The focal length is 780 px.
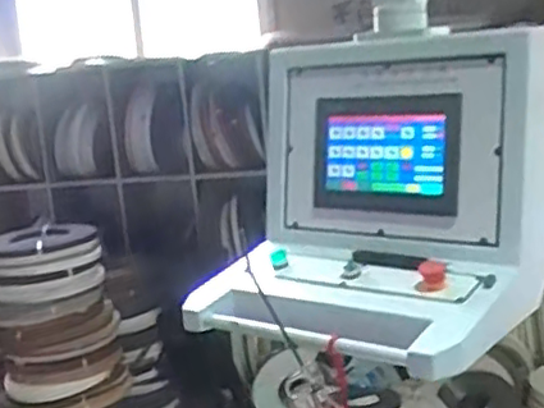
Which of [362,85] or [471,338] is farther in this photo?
[362,85]

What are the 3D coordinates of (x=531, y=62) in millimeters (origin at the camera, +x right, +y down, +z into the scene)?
(386, -211, 1141)

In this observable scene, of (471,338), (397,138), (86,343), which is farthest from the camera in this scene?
(86,343)

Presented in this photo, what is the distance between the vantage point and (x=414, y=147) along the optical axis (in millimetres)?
1277

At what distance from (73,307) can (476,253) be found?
6.328ft

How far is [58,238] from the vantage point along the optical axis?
2.800 meters

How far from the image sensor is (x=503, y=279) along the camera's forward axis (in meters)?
1.137

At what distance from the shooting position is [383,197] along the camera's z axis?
4.347 ft

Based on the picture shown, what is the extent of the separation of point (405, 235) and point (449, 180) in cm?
12.5

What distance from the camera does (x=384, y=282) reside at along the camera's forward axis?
121.4cm

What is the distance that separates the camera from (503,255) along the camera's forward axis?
116.7 centimetres

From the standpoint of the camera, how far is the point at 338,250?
1.327m

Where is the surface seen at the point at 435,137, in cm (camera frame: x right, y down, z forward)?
(26.4, -10.7, 124.6)

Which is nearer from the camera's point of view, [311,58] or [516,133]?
[516,133]

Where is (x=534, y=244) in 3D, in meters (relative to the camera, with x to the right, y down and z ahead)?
(0.391, 0.061, 1.144)

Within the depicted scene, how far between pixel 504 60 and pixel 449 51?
0.115m

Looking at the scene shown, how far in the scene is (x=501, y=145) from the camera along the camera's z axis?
46.36 inches

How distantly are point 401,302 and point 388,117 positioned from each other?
341mm

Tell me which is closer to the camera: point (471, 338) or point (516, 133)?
point (471, 338)

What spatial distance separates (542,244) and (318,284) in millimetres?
355

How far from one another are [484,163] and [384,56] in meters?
0.279

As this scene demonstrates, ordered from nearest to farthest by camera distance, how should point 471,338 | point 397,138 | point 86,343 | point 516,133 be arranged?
point 471,338 → point 516,133 → point 397,138 → point 86,343

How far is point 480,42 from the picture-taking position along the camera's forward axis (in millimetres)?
1192
